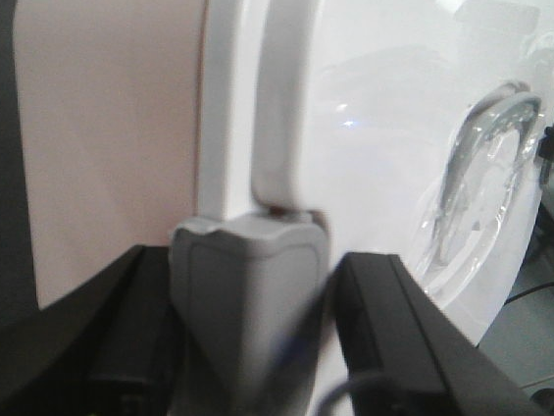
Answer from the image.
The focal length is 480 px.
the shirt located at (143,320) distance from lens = Not in the image.
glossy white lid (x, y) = (385,113)
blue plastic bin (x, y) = Not in view.
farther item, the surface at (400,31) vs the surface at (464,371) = The surface at (400,31).
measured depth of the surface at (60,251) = 13.9 cm.
